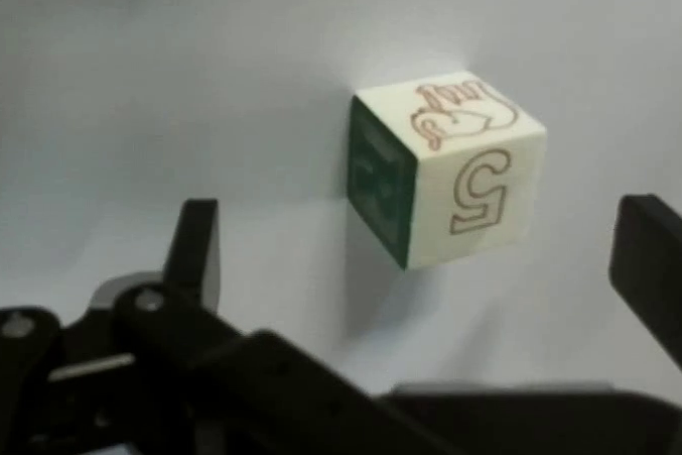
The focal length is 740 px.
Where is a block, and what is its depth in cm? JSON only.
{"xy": [443, 140], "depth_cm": 14.8}
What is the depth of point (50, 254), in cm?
16.1
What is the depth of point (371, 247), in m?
0.192
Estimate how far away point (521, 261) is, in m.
0.216
